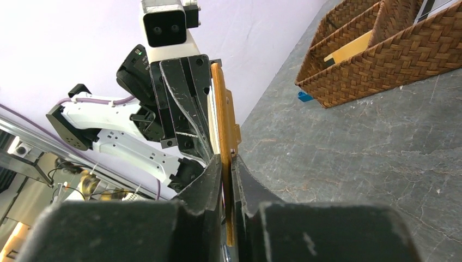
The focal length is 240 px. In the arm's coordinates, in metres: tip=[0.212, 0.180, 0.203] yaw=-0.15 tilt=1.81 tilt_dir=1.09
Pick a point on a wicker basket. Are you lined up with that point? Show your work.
Wicker basket: at (411, 53)
Where the gripper would land if it went straight down: below the picture
Gap right in the picture ≈ 0.158 m
Gap up in the picture ≈ 0.156 m
Picture right, in the arm's axes = (cos(yaw), sin(yaw)) = (cos(-0.15), sin(-0.15)) = (0.989, -0.149)
Picture up, in the arm's axes = (-sin(yaw), cos(yaw)) = (0.149, 0.989)
Move = gap right × picture right + gap up × picture up = 0.158 × (0.989, -0.149) + 0.156 × (0.149, 0.989) = (0.180, 0.131) m
New position = tip + move = (0.212, 0.180) + (0.180, 0.131) = (0.392, 0.311) m
Distance to move = √(0.180² + 0.131²) = 0.223 m
Lined up (within 0.02 m)? 0.223 ≥ 0.02, so no
